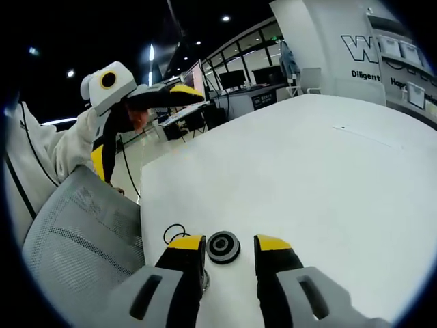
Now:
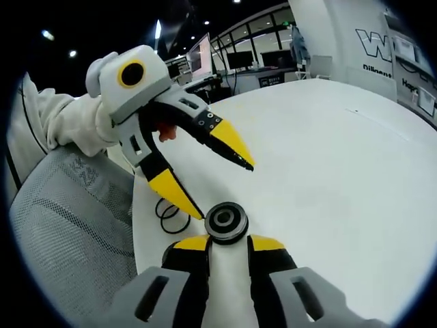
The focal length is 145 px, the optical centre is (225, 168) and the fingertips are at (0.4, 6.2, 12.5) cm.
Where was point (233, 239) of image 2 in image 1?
[229, 259]
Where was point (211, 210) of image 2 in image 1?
[210, 238]
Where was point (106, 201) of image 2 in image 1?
[116, 229]
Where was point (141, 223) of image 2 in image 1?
[151, 247]
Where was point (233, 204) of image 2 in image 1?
[227, 233]
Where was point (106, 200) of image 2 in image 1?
[116, 228]
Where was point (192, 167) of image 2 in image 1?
[193, 196]
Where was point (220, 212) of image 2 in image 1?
[217, 240]
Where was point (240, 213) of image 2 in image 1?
[233, 240]
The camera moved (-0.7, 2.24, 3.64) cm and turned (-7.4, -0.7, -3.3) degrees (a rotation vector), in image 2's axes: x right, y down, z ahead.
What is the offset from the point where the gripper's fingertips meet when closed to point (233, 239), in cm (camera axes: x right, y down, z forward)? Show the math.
Match in image 1: (229, 259)
Lens distortion: too large to triangulate
Estimated depth ≈ 12.1 cm
Right of the camera ≈ 0.7 cm
Down from the camera ≈ 6.4 cm
From the fingertips = (right, down, depth) − fingertips = (0.7, 6.4, 12.1) − (0.4, 6.2, 12.5) = (0.3, 0.2, -0.4) cm
Would closing now pinch that exact spot? yes
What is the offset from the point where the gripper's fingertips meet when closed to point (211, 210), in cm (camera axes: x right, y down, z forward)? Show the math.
Match in image 1: (210, 238)
Lens distortion: small
Corrected for the turn = (210, 238) rotated by (7.4, 0.7, 3.3) degrees = (209, 215)
Shift in y = 215 − 210 = 5 px, too small to triangulate
Estimated depth ≈ 14.4 cm
Right of the camera = (x − centre x) × depth / focal length = (211 − 225) × 14.4 / 145 = -1.4 cm
Down from the camera = (y − centre y) × depth / focal length = (210 − 168) × 14.4 / 145 = 4.2 cm
From the fingertips = (right, down, depth) − fingertips = (-1.4, 4.2, 14.4) − (0.4, 6.2, 12.5) = (-1.8, -2.0, 1.9) cm
Would closing now pinch that exact spot? no
